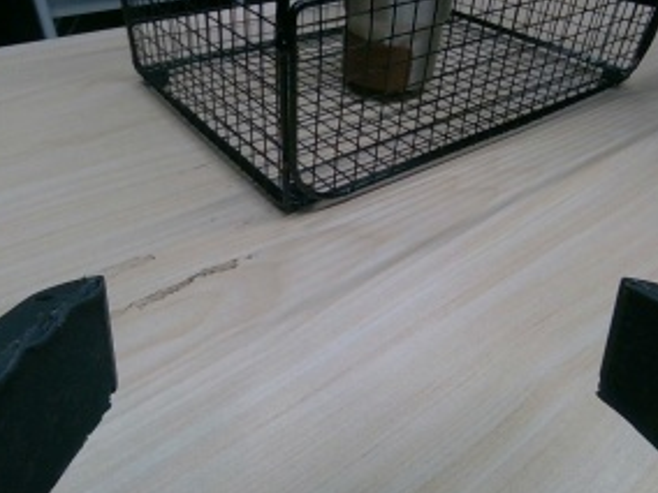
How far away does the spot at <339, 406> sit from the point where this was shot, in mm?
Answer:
170 millimeters
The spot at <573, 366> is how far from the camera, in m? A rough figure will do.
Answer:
0.19 meters
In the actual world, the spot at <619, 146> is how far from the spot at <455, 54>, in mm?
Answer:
171 millimeters
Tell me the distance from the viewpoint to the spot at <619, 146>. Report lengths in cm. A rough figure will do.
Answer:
32 centimeters
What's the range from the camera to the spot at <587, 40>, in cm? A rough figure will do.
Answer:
47 centimeters
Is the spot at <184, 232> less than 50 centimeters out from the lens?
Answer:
Yes
